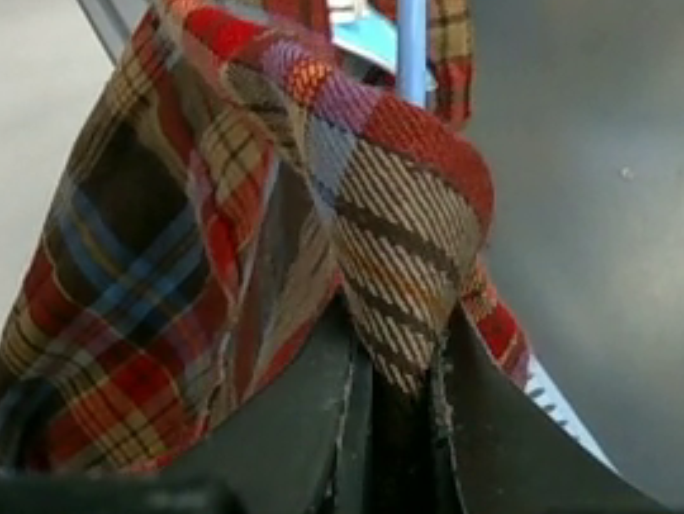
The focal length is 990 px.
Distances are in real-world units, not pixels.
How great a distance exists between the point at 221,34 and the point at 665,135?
60.7cm

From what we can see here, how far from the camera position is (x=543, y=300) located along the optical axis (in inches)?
23.78

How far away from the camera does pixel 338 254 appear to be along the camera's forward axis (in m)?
0.115

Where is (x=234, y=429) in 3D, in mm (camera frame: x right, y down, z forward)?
(-10, 16, 94)

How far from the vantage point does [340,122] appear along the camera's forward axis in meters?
0.114

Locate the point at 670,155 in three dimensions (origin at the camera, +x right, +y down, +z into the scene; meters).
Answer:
(0.230, -0.071, 0.679)

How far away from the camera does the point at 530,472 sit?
8.2cm

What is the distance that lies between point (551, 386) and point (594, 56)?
278 mm

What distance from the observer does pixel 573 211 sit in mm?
642

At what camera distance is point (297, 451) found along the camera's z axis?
0.284 feet

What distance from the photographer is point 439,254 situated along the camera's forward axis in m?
0.111

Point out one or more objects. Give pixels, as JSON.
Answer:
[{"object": "fabric", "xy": [257, 183]}]

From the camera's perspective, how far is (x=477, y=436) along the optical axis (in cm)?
8.9
